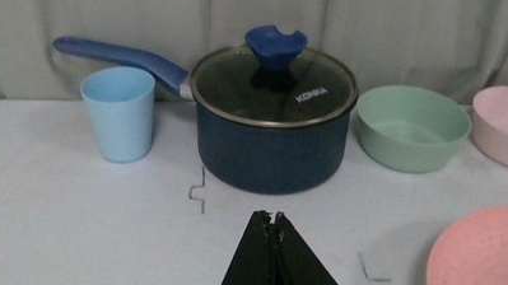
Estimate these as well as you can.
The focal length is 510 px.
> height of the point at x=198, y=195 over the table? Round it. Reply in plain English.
Its height is 0 centimeters.
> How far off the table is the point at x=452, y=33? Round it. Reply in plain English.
It's 11 centimeters up.
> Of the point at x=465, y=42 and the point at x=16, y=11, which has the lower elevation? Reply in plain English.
The point at x=465, y=42 is lower.
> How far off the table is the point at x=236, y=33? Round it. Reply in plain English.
Its height is 11 centimeters.
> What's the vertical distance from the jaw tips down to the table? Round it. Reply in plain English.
The drop is 27 centimeters.
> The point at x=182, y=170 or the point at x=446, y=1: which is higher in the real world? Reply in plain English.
It's the point at x=446, y=1.
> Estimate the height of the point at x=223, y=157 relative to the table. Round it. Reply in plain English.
Its height is 4 centimeters.
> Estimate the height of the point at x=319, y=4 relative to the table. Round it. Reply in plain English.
Its height is 14 centimeters.
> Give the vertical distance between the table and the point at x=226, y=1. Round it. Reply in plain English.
It's 15 centimeters up.
